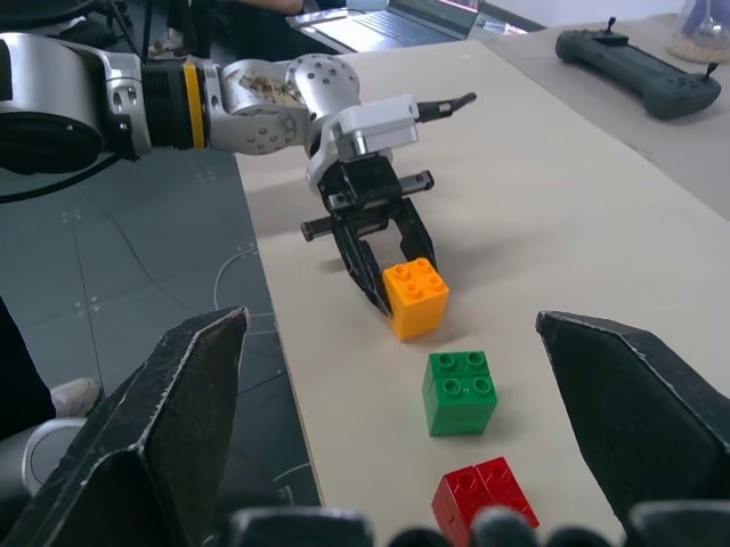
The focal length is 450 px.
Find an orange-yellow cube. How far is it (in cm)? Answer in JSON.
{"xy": [416, 290], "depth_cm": 27.0}
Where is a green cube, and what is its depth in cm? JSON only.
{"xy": [460, 393], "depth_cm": 23.1}
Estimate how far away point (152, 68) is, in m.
0.295
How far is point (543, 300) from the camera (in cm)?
31.6
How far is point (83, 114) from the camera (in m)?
0.268
